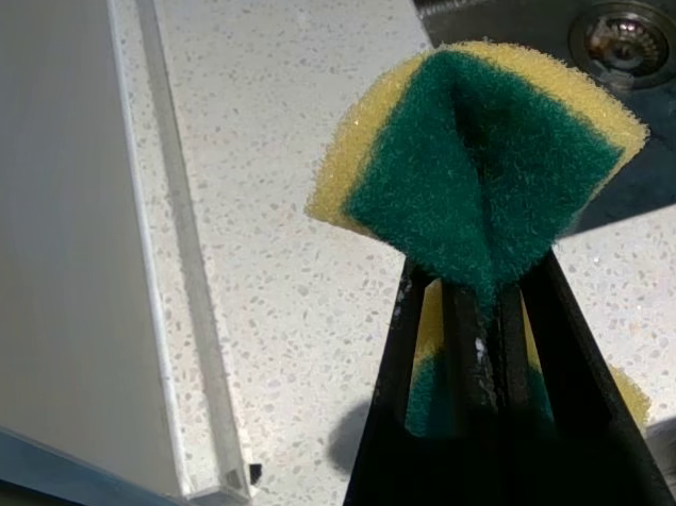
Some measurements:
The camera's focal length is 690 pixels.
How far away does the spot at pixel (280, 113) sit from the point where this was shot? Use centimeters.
40 cm
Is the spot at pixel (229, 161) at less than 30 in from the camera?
Yes
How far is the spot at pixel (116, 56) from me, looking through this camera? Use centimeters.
37 cm
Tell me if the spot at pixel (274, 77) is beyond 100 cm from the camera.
No
